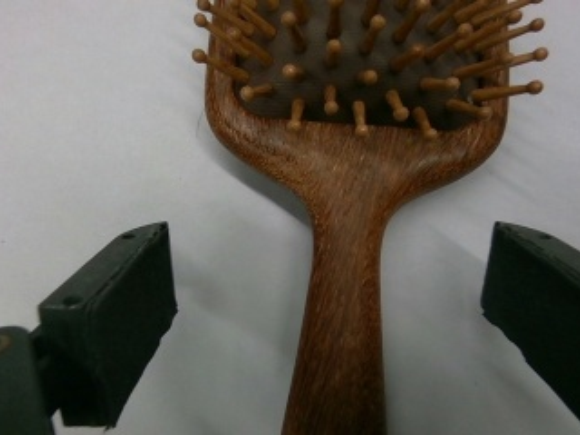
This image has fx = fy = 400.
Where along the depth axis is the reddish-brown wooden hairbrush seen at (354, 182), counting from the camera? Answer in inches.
3.8 inches
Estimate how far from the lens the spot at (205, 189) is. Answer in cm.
11.8 centimeters
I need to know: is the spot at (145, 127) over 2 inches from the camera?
yes
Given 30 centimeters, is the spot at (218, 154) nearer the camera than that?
yes
